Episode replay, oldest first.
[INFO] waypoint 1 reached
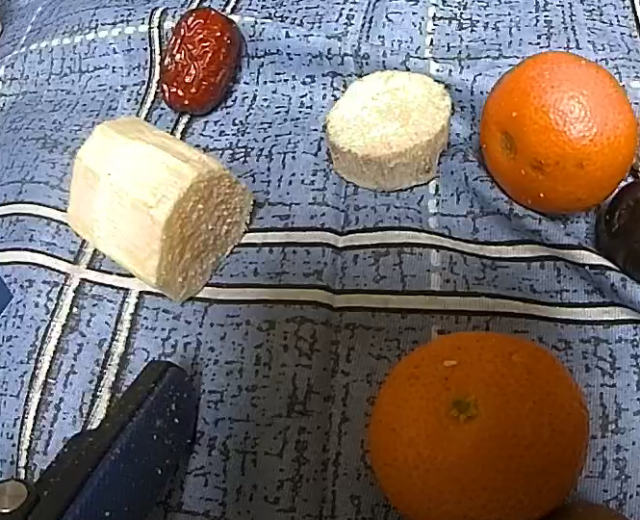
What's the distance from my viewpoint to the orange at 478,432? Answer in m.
The camera sees the orange at 478,432 at a depth of 0.079 meters.
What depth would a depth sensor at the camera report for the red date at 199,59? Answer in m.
From where the picture was taken, the red date at 199,59 is about 0.148 meters away.
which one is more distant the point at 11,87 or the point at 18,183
From the camera's viewpoint, the farther of the point at 11,87 and the point at 18,183 is the point at 11,87.
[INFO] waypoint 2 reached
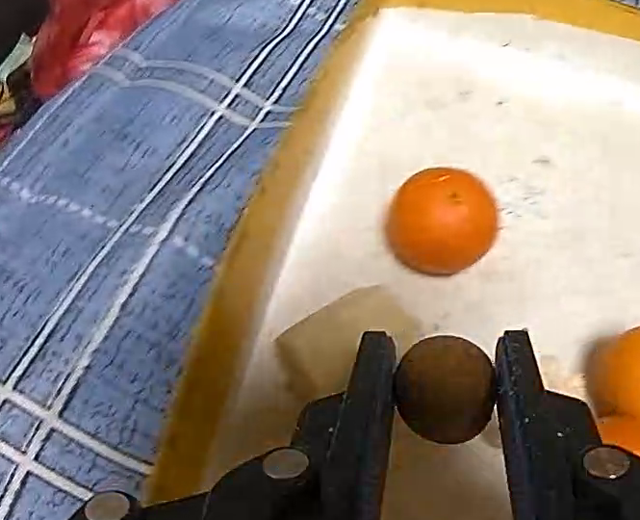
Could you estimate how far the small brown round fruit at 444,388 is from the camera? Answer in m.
The camera depth at the small brown round fruit at 444,388 is 0.108 meters.
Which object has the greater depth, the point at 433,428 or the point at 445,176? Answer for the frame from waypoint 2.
Looking at the point at 433,428 and the point at 445,176, the one further back is the point at 445,176.
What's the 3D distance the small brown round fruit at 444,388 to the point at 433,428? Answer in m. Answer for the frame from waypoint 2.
In the real scene, the small brown round fruit at 444,388 and the point at 433,428 are separated by 0.009 meters, point to point.
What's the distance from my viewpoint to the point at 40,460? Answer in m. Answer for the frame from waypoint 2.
The point at 40,460 lies at roughly 0.140 meters from the camera.
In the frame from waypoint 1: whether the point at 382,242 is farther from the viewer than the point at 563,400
Yep.
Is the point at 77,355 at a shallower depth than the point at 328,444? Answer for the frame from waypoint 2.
Nope.
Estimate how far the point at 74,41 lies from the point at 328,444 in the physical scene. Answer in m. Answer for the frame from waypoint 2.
The straight-line distance between the point at 328,444 and the point at 74,41 is 0.599 meters.
